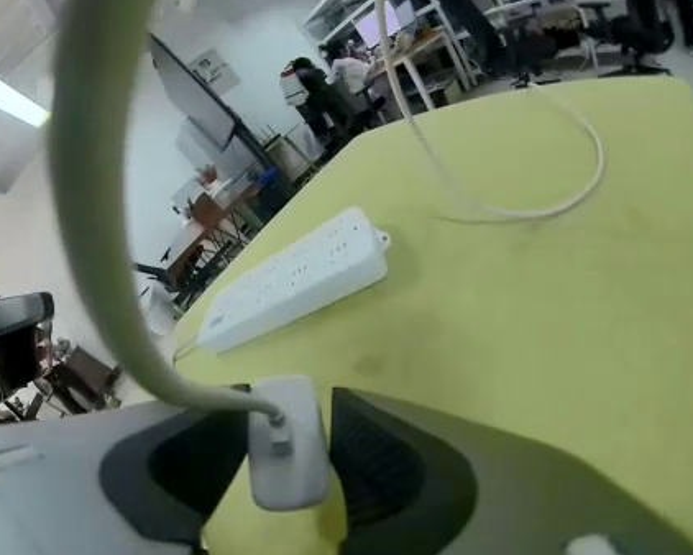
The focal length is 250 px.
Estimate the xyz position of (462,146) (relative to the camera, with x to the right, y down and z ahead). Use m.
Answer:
(0.143, -0.151, 0.270)

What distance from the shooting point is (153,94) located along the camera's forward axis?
1.907 m

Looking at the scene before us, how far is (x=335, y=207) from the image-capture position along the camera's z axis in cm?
34.6

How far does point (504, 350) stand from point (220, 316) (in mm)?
251

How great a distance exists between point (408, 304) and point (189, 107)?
6.514 feet

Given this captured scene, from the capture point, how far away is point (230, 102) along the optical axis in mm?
2318

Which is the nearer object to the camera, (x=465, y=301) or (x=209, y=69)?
(x=465, y=301)

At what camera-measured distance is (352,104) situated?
1892 mm

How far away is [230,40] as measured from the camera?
82.55 inches

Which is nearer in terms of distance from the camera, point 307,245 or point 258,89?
point 307,245

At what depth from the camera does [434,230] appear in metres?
0.208

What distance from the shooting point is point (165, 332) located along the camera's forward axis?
2273 millimetres

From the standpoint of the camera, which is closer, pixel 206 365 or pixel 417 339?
pixel 417 339

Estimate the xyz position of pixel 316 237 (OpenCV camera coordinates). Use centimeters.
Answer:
(-3.0, -4.0, 24.2)

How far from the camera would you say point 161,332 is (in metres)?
2.249

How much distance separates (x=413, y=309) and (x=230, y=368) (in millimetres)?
180

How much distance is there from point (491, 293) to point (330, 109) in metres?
2.352
